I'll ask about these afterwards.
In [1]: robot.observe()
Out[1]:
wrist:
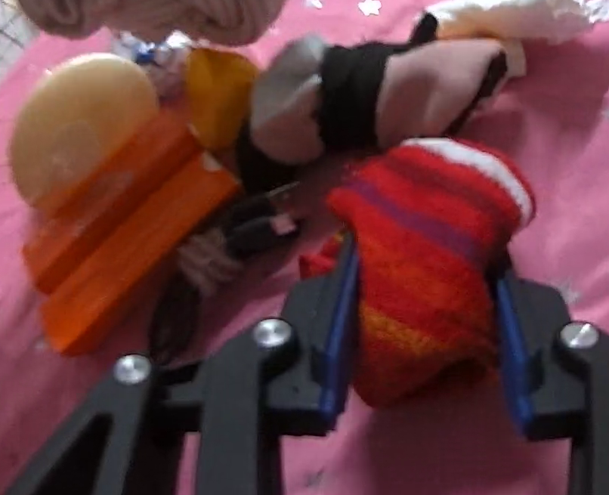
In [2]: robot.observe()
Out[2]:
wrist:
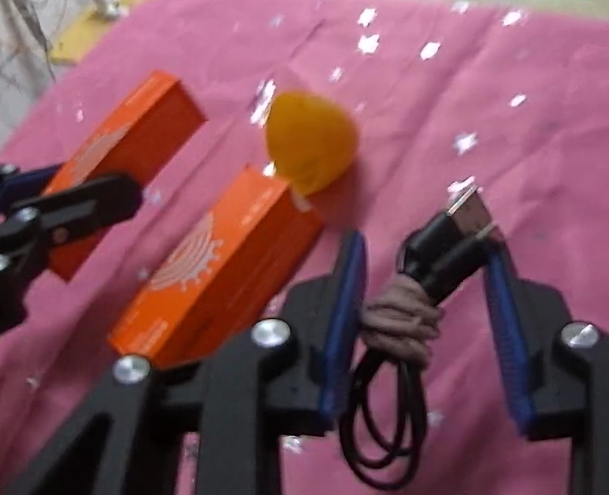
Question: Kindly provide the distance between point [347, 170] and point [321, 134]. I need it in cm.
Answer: Around 2.6cm.

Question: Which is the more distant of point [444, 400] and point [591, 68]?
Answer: Point [591, 68].

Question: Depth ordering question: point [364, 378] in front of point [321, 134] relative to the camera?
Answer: Yes.

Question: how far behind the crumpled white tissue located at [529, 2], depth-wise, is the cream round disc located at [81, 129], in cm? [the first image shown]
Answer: Around 3.1cm.

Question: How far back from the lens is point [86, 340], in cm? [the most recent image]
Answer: Around 19.2cm.

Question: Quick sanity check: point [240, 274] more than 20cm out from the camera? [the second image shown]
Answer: No.

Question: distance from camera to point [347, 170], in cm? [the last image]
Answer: Around 19.8cm.

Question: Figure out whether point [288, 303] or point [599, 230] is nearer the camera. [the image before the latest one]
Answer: Point [288, 303].

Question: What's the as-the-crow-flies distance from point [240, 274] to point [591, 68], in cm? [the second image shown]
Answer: Around 18.9cm.

